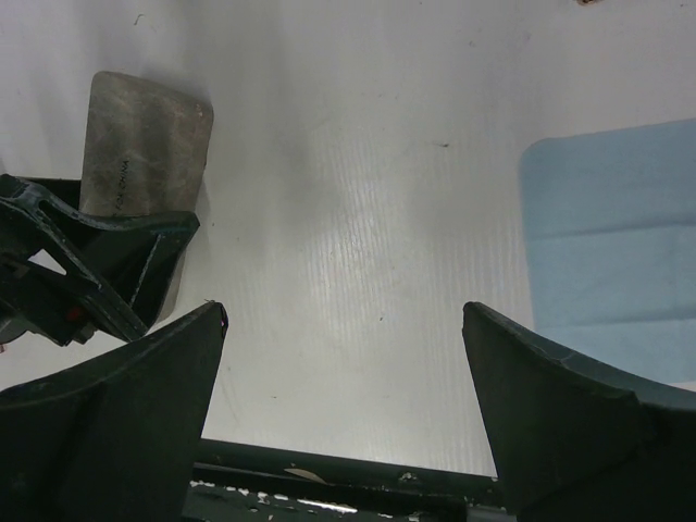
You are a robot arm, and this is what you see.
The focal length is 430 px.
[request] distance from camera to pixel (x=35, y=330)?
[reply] Depth: 7.9 inches.
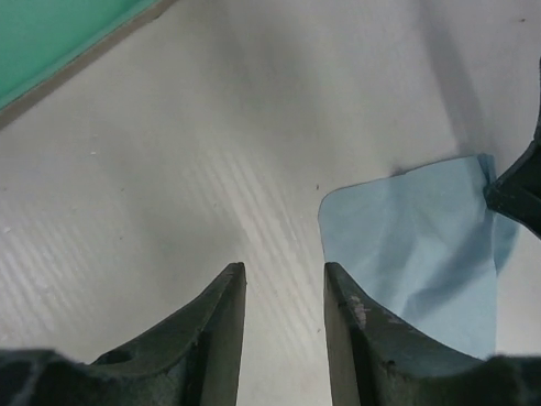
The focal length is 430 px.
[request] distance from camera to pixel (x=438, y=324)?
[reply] Depth: 9.3 inches.
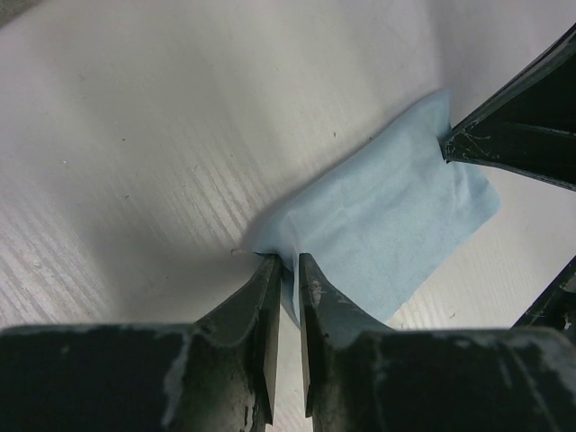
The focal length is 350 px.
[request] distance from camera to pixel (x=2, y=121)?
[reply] Depth: 4.2 inches.
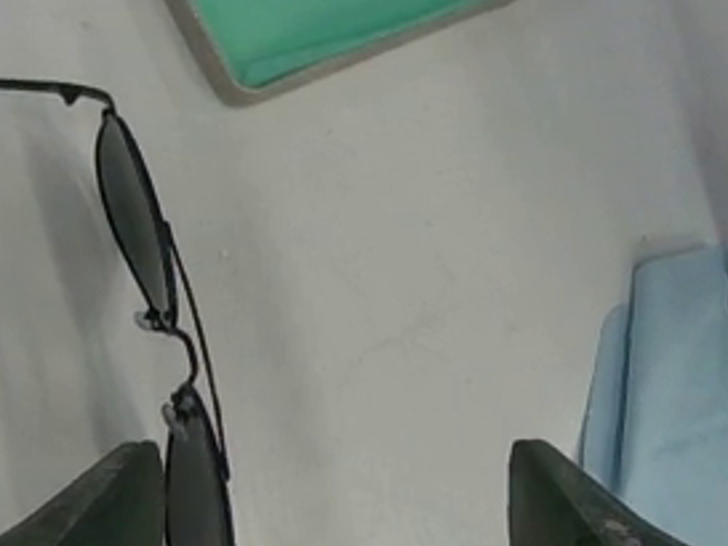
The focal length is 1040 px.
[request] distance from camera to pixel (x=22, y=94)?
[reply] Depth: 12.0 inches.
